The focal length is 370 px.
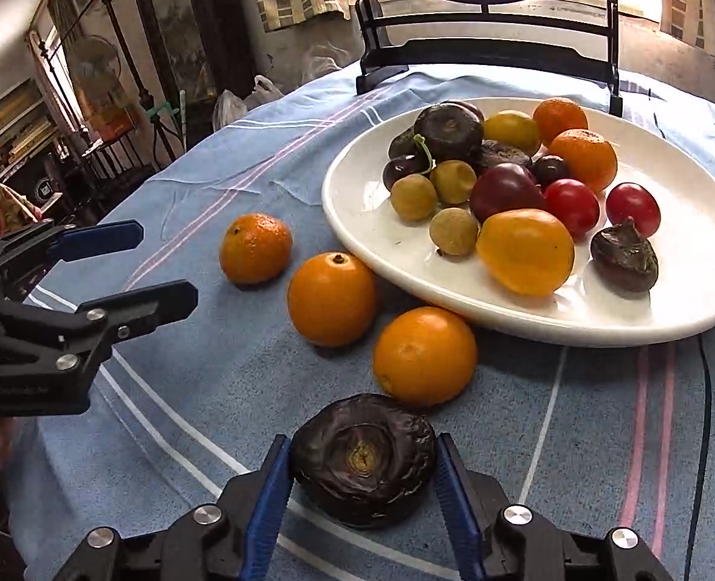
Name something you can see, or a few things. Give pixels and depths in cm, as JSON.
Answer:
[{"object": "dark wrinkled fruit", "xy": [364, 468], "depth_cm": 10.2}, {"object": "mandarin", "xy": [256, 247], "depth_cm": 19.6}]

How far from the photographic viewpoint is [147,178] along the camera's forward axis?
2443 millimetres

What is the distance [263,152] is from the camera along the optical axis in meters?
0.369

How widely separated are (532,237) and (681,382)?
9.1 centimetres

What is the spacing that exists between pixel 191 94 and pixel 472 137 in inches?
71.22

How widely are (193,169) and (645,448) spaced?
1.479 feet

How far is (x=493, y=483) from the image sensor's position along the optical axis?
84 millimetres

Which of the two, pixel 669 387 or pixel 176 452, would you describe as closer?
pixel 669 387

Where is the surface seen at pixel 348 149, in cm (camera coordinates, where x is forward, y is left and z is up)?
(24.0, 0.6, 9.6)

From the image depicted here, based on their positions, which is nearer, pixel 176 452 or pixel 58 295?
pixel 176 452

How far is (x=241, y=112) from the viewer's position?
119.1 cm

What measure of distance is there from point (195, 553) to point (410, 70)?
2.208ft

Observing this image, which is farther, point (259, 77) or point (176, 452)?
point (259, 77)

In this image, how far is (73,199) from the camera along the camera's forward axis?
9.463 ft

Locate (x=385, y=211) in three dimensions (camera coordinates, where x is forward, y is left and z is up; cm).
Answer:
(21.9, -1.6, 4.7)

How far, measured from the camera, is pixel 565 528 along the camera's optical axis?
0.288 ft

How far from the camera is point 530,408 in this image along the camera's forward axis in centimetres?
12.3

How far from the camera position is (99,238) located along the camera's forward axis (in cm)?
18.4
